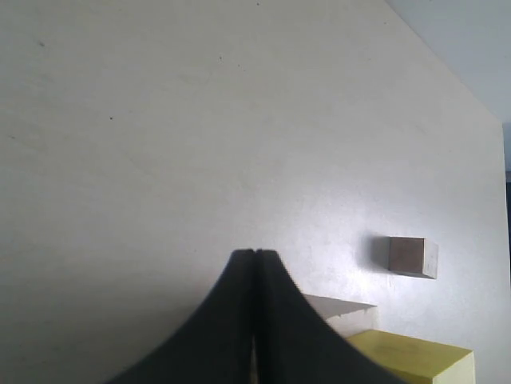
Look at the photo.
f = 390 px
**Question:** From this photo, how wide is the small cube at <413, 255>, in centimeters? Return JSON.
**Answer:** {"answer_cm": 5.3}

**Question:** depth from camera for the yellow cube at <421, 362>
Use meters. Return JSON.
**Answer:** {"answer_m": 0.193}

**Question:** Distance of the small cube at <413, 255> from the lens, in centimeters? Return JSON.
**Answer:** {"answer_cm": 43.8}

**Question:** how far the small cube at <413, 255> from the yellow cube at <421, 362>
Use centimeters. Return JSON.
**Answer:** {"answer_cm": 26.4}

